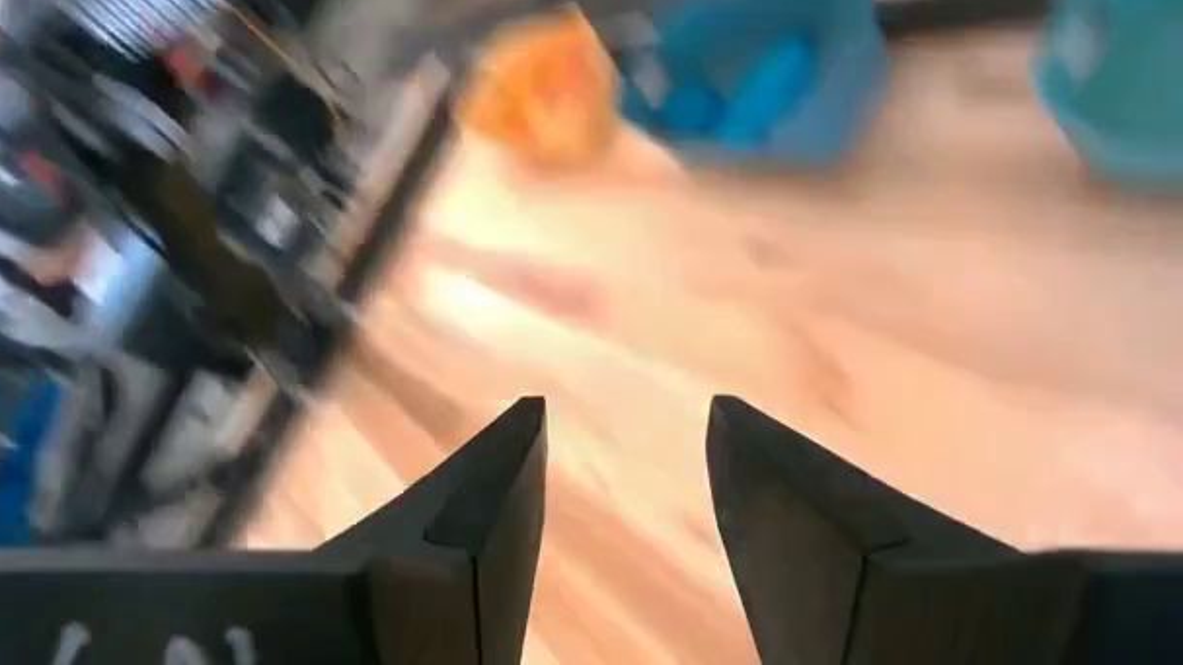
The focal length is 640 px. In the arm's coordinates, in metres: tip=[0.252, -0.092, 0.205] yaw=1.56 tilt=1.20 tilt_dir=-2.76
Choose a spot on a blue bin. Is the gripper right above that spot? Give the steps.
Blue bin: at (1111, 59)
Where the gripper would land: (1011, 630)
Offset right in the image ~ 0.123 m
Offset up in the image ~ 0.190 m
Image right, in the arm's axes = (cos(yaw), sin(yaw)) = (cos(1.56), sin(1.56)) = (0.011, 1.000)
Image up, in the arm's axes = (-sin(yaw), cos(yaw)) = (-1.000, 0.011)
Move = offset right * image right + offset up * image up = 0.123 * (0.011, 1.000) + 0.190 * (-1.000, 0.011) = (-0.189, 0.125) m
Target = tip + move = (0.252, -0.092) + (-0.189, 0.125) = (0.063, 0.033) m
Distance to move = sqrt((-0.189)**2 + 0.125**2) = 0.227 m
Lined up (within 0.02 m)? 0.227 >= 0.02, so no
